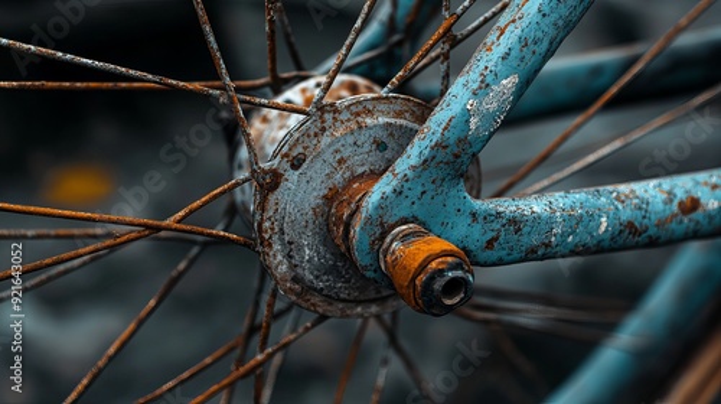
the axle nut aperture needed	1.8 centimeters
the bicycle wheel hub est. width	6.5 centimeters
